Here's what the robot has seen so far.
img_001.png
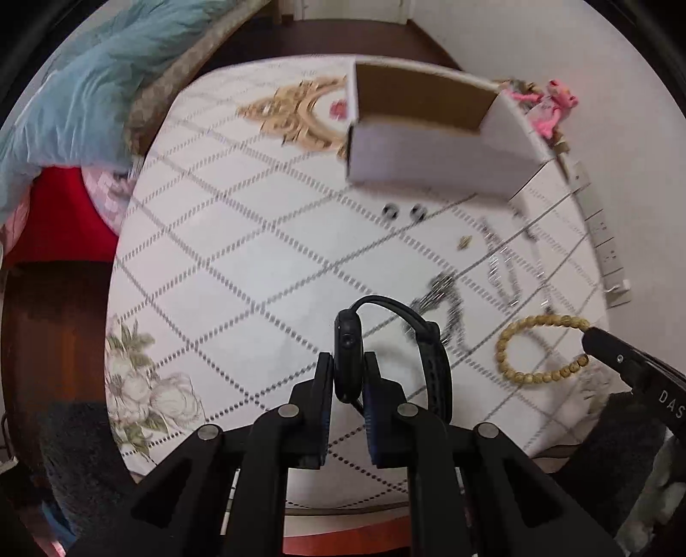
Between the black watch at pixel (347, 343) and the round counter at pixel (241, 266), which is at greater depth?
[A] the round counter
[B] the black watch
[A] the round counter

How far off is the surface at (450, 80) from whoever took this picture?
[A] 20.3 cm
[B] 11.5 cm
[A] 20.3 cm

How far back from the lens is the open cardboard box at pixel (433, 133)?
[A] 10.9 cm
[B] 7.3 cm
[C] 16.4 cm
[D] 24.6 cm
[C] 16.4 cm

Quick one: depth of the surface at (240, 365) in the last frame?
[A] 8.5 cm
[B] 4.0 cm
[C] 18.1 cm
[C] 18.1 cm

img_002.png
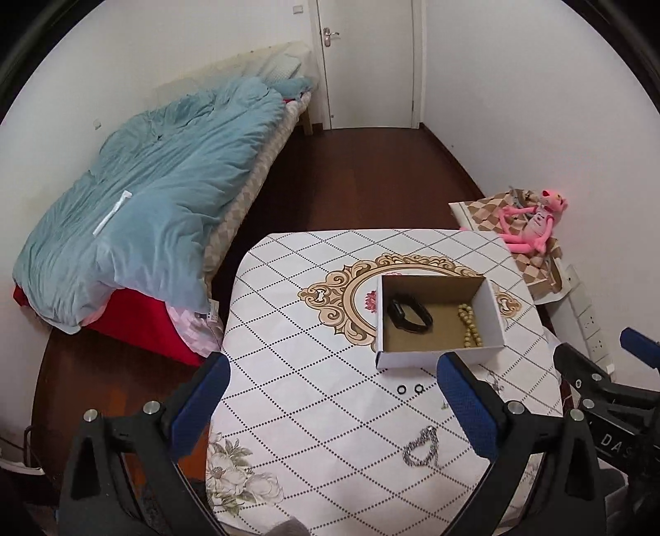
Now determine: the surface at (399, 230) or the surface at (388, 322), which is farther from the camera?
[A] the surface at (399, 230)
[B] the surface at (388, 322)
[A] the surface at (399, 230)

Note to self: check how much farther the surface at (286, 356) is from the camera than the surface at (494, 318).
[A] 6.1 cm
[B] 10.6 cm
[A] 6.1 cm

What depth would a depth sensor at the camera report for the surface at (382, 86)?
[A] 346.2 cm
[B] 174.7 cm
[B] 174.7 cm

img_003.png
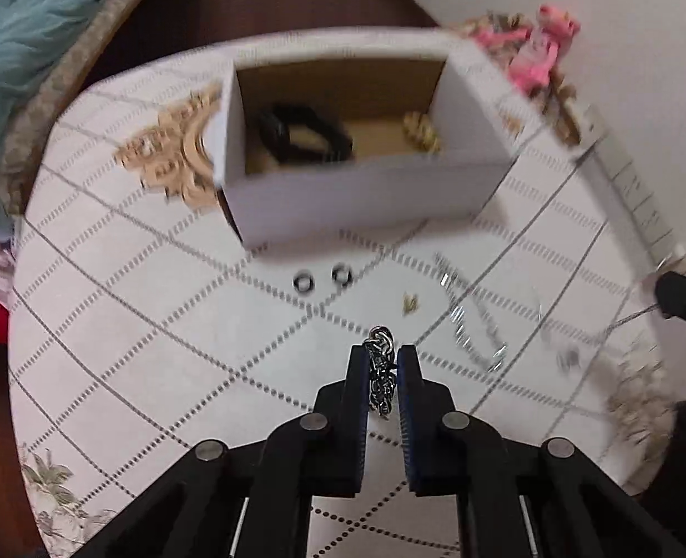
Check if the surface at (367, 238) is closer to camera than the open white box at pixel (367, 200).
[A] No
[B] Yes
[A] No

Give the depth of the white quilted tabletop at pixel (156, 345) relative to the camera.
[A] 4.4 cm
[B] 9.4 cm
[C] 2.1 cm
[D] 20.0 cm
[D] 20.0 cm

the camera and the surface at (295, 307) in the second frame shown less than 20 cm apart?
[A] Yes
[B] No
[B] No

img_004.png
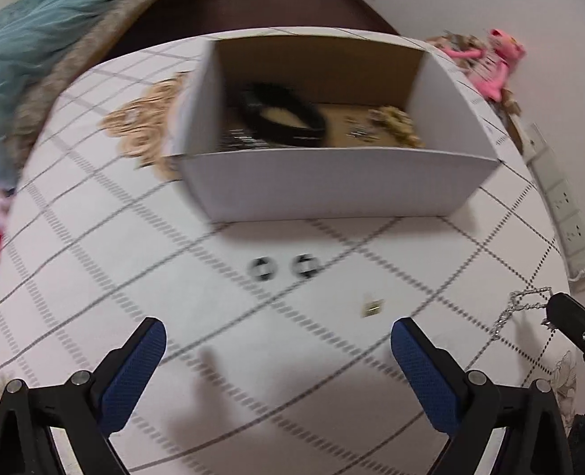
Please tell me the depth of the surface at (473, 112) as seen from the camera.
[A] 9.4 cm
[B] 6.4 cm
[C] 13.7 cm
[C] 13.7 cm

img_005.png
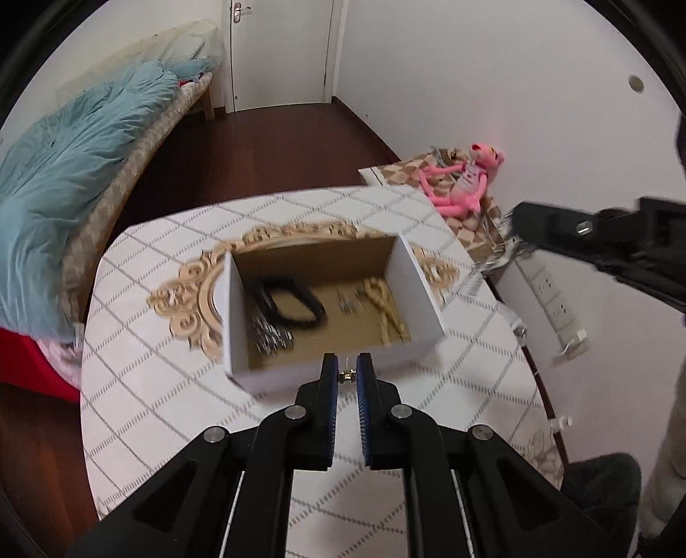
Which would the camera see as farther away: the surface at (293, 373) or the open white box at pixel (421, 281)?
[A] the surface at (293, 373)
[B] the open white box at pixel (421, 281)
[B] the open white box at pixel (421, 281)

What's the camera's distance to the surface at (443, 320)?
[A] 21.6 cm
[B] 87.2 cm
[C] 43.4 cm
[A] 21.6 cm

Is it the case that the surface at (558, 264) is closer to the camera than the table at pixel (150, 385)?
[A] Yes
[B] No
[B] No

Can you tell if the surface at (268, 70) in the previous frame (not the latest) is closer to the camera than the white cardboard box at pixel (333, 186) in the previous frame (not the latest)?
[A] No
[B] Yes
[A] No

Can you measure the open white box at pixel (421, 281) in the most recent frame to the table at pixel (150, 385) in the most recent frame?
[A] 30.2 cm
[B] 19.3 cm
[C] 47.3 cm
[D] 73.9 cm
[A] 30.2 cm

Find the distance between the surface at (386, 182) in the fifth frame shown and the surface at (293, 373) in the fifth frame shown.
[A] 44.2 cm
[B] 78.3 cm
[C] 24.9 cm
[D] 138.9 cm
[B] 78.3 cm

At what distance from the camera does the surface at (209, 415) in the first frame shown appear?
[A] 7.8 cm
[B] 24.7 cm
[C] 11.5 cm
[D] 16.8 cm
[D] 16.8 cm

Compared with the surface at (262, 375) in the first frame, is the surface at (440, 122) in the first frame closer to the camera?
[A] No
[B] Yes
[A] No

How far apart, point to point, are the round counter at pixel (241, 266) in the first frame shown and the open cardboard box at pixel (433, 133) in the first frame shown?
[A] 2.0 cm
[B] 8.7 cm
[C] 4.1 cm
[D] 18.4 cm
[D] 18.4 cm

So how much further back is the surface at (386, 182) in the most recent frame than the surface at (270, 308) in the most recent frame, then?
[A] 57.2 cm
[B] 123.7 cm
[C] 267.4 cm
[A] 57.2 cm

